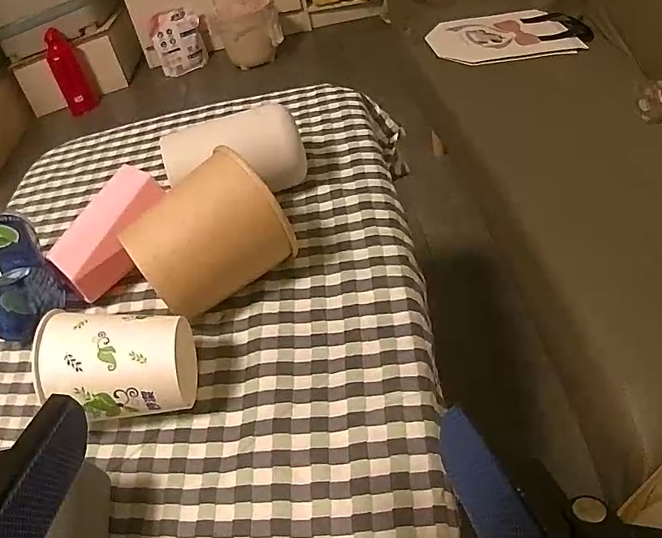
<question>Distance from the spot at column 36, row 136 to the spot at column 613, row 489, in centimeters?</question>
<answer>212.6</answer>
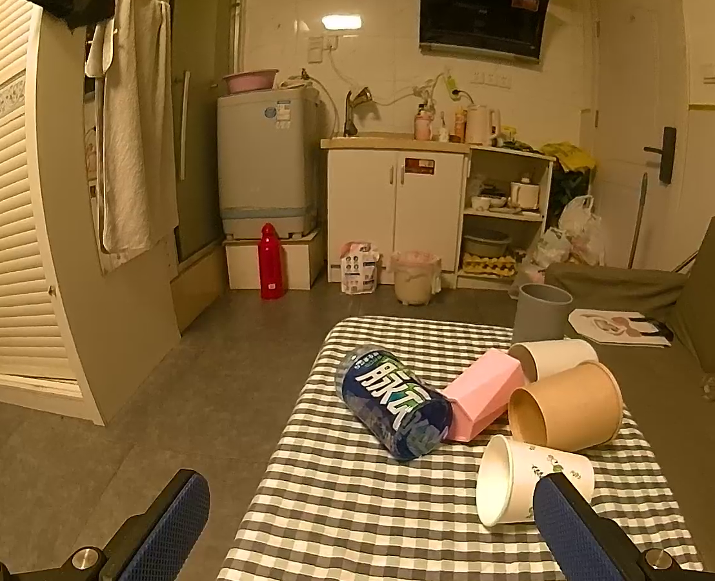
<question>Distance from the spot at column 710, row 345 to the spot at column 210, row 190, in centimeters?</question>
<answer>224.3</answer>
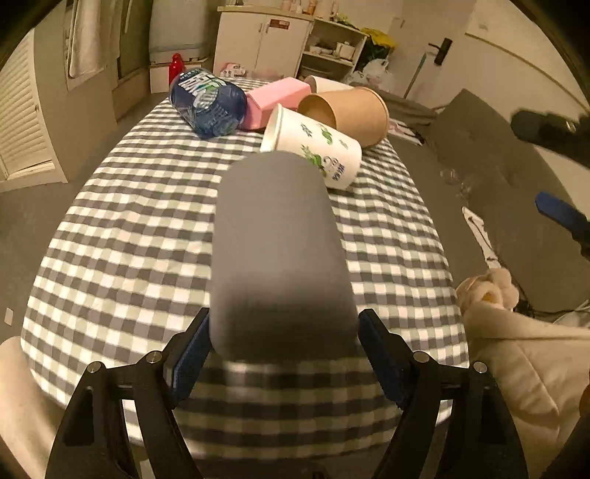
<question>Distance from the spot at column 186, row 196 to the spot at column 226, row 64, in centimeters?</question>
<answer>191.0</answer>
